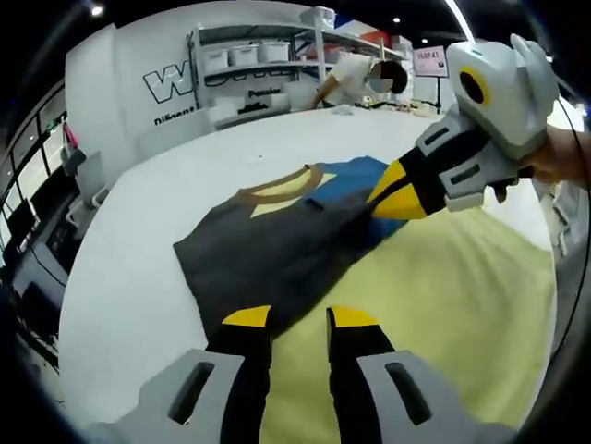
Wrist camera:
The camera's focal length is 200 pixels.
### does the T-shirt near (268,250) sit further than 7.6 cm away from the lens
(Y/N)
Y

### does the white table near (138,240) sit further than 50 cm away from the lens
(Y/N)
N

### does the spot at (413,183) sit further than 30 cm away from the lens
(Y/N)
N

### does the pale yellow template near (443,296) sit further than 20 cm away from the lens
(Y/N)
N

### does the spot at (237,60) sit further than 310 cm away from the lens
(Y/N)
N

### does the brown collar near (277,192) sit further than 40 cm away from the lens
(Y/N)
N

